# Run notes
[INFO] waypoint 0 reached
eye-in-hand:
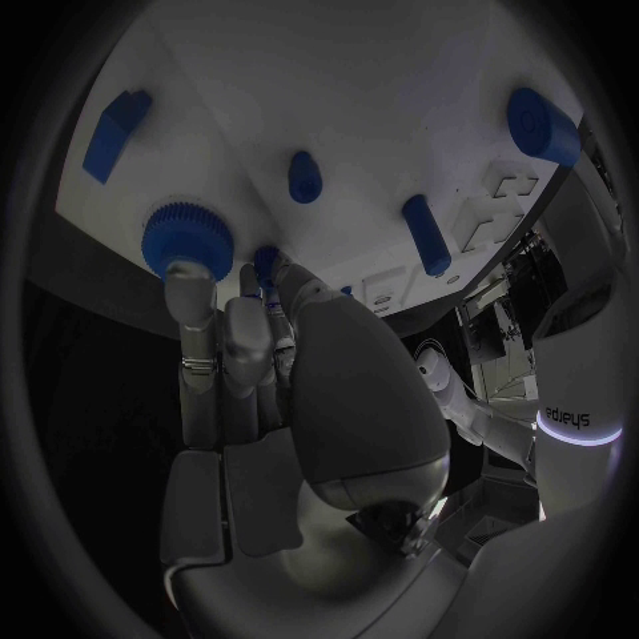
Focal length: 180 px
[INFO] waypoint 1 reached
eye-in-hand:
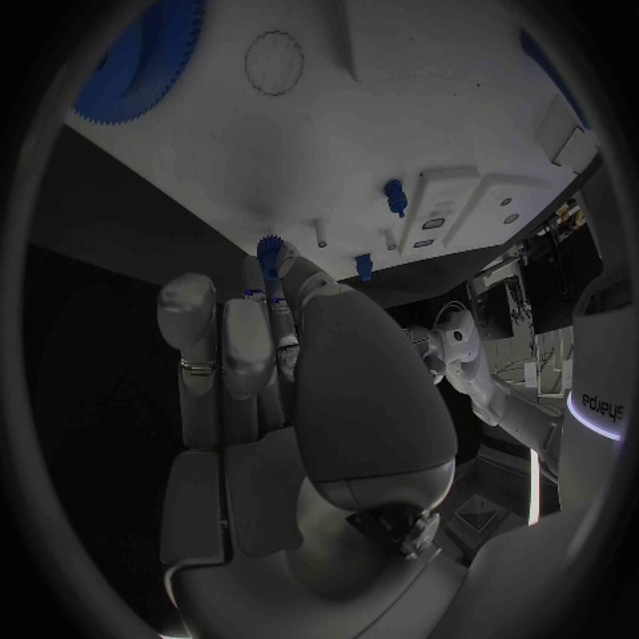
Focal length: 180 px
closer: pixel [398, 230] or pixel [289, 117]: pixel [289, 117]
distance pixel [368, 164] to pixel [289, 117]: 6 cm
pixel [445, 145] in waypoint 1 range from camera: 8 cm
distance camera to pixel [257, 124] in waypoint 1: 6 cm
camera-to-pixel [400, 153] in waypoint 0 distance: 7 cm
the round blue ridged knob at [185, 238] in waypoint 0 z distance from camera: 8 cm
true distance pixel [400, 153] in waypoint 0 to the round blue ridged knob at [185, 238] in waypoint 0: 12 cm
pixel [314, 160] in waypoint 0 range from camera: 7 cm
